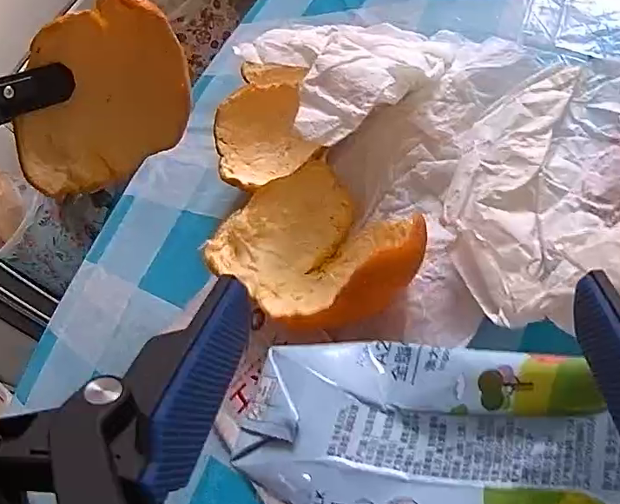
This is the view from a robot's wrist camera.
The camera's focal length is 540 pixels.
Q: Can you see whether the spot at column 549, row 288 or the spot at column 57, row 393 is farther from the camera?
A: Probably the spot at column 57, row 393.
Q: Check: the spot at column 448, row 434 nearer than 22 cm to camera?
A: Yes
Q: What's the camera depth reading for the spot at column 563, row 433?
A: It's about 12 cm away.
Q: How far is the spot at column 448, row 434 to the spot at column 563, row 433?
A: roughly 3 cm
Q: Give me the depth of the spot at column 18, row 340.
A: I'd say 64 cm.
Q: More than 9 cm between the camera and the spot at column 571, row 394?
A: Yes
